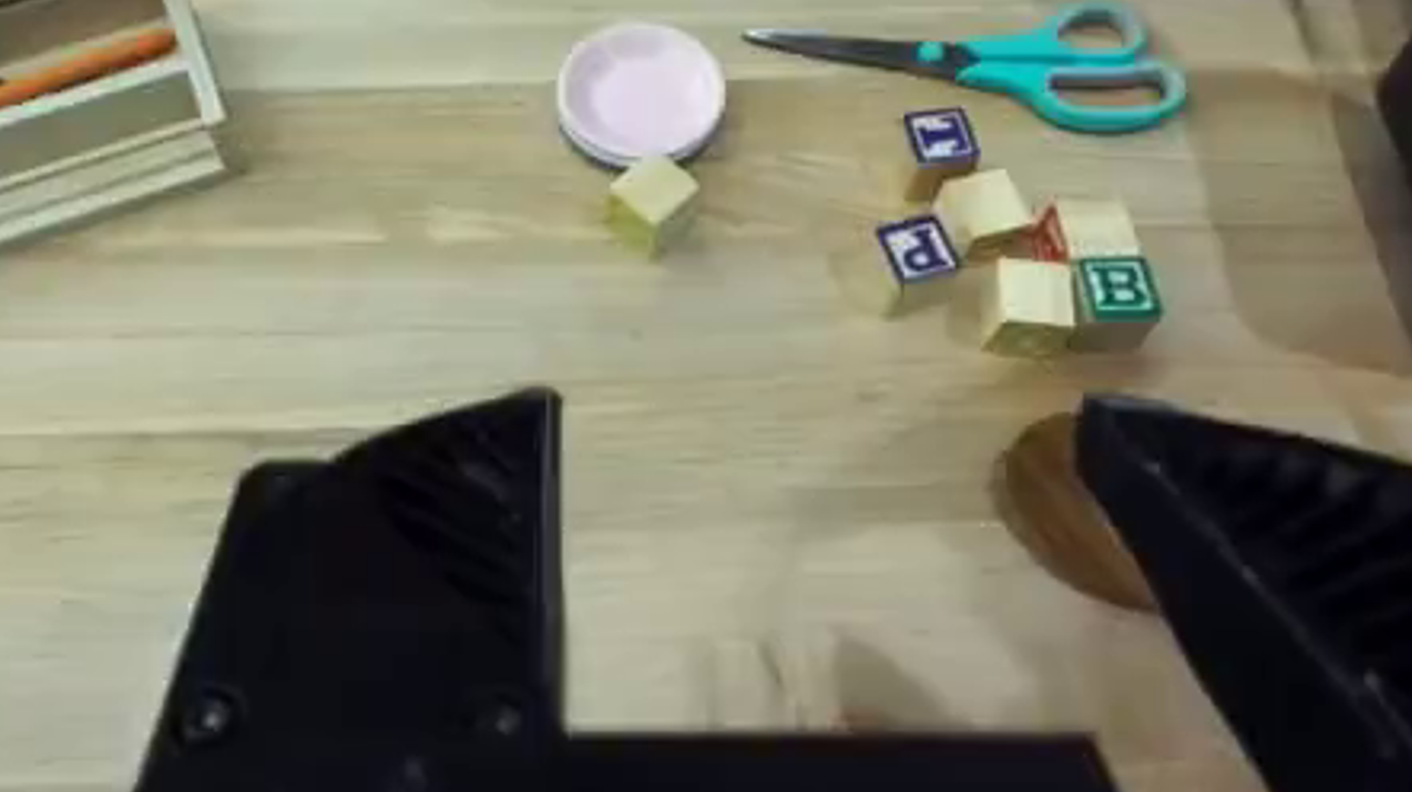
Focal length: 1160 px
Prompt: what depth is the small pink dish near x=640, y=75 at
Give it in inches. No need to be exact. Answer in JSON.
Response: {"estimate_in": 23}

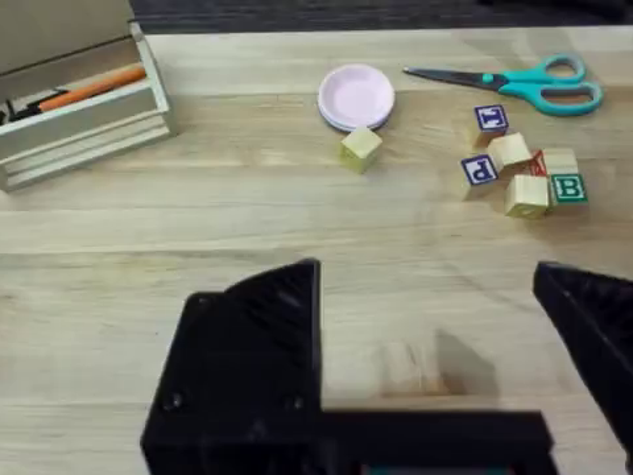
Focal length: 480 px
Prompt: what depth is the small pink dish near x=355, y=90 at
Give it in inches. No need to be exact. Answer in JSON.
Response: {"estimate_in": 21}

